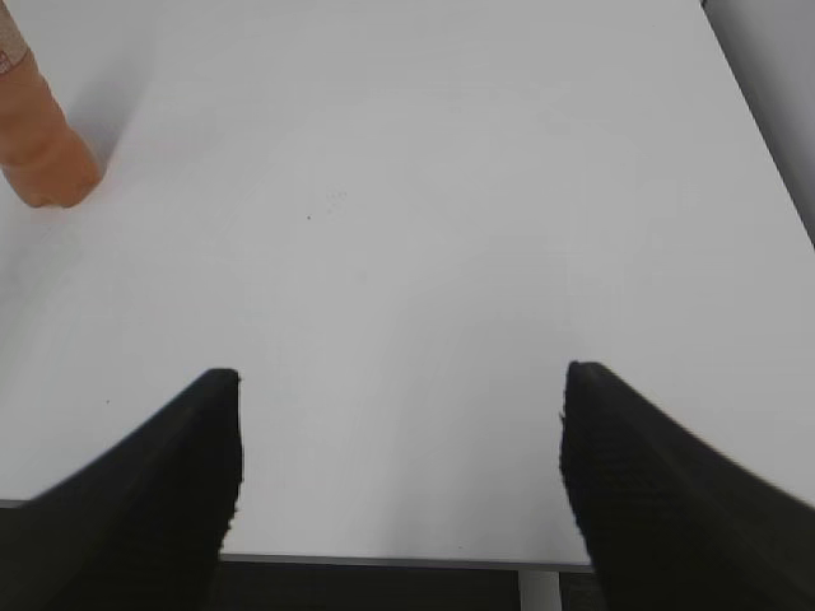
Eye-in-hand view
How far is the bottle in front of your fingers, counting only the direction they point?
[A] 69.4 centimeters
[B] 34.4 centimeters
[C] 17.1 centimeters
[B]
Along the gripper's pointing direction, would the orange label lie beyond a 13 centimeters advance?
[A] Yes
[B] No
[A]
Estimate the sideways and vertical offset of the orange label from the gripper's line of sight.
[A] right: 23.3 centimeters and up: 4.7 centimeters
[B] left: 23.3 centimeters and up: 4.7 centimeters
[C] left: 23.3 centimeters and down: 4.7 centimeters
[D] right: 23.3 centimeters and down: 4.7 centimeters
[B]
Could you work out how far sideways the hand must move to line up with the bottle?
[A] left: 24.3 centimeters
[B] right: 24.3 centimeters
[A]
